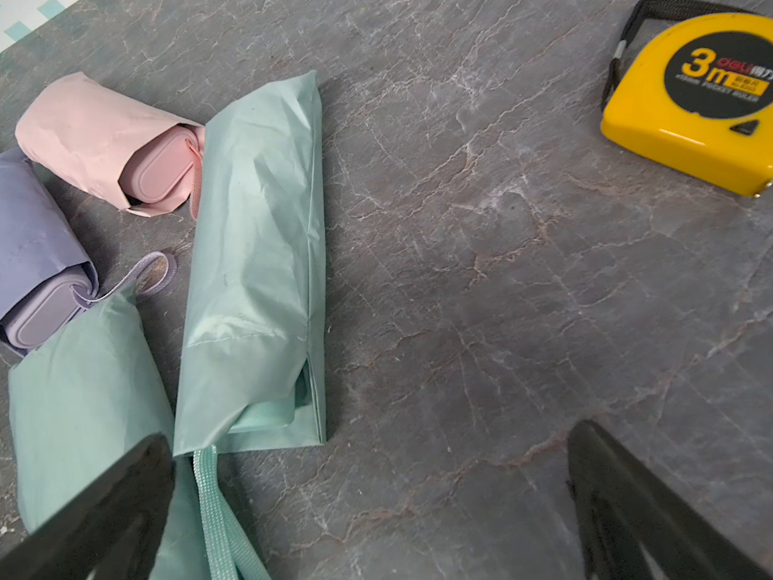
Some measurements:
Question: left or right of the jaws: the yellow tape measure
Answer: right

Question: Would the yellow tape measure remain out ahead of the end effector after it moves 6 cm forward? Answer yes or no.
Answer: yes

